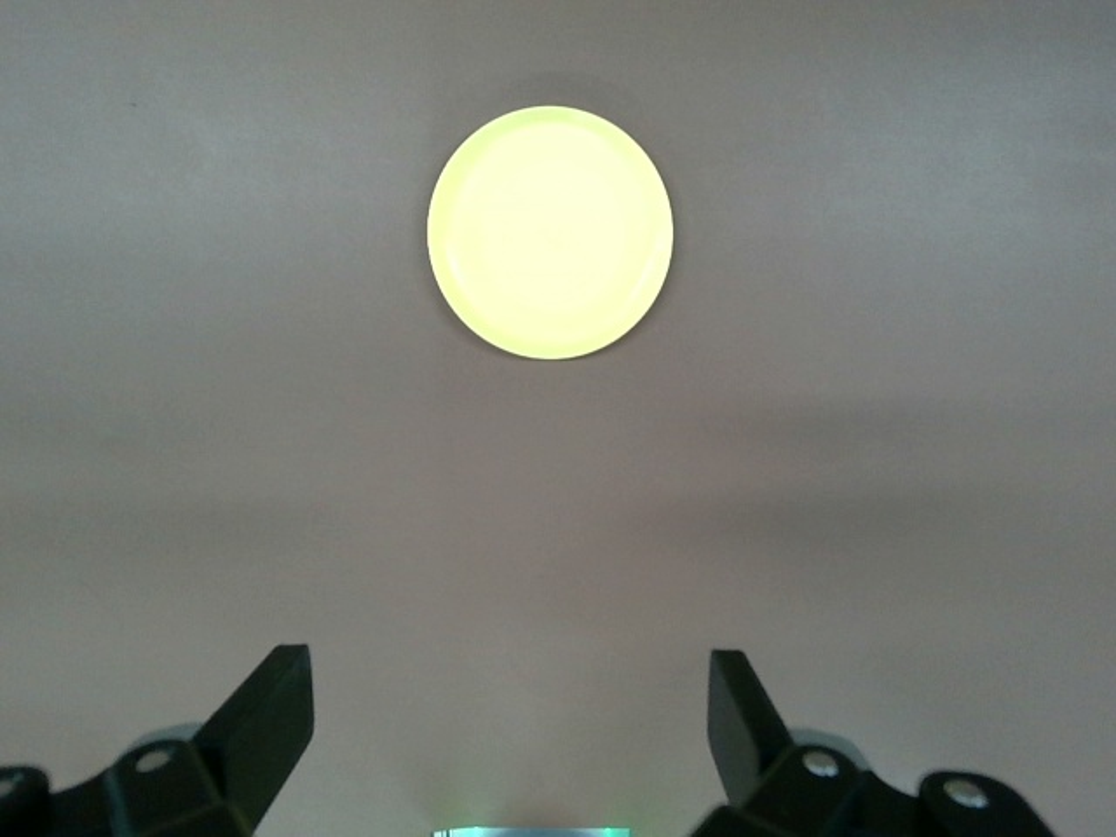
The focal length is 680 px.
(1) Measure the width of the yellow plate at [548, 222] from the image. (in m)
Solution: ~0.183 metres
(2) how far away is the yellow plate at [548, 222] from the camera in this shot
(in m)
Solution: ~0.513 metres
